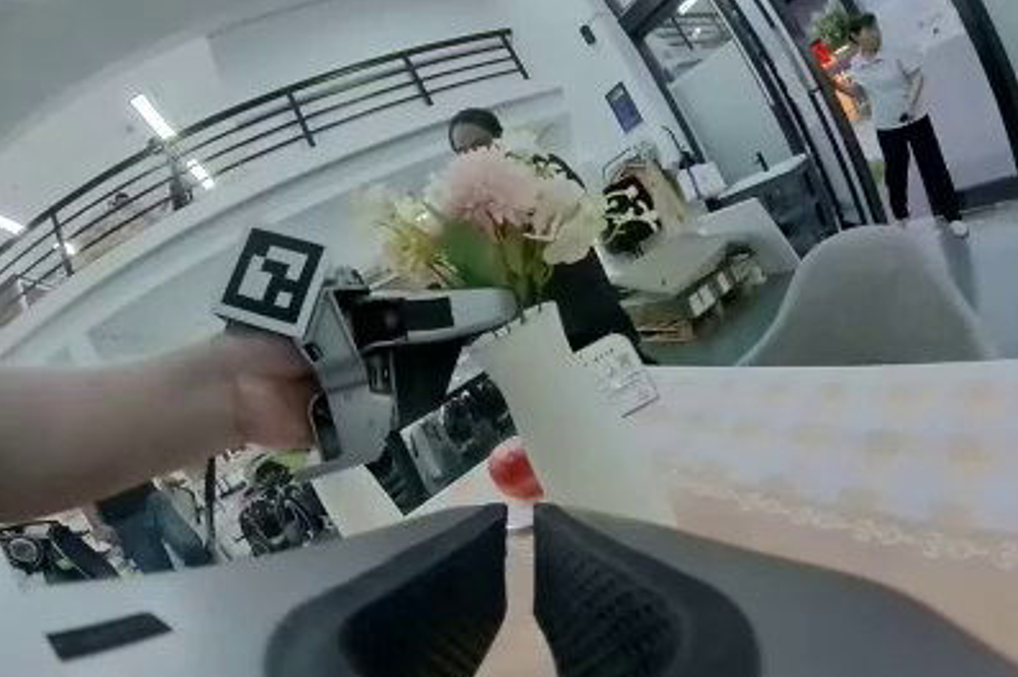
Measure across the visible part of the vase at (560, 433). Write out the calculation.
Physical size ≈ 7.6 cm
Endpoints: (526, 451), (610, 408)
Size in the image = √((610 - 526)² + (451 - 408)²) = 94 px
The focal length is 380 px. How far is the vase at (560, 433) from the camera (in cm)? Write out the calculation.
Distance = focal length · physical size / size in the image = 380 · 7.6 / 94 = 30.7 cm
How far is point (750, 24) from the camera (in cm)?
238.4
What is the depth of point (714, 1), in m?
2.44
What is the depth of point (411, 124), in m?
3.46
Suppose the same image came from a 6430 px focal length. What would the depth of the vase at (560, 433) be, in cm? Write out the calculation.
Distance = focal length · physical size / size in the image = 6430 · 7.6 / 94 = 519.9 cm
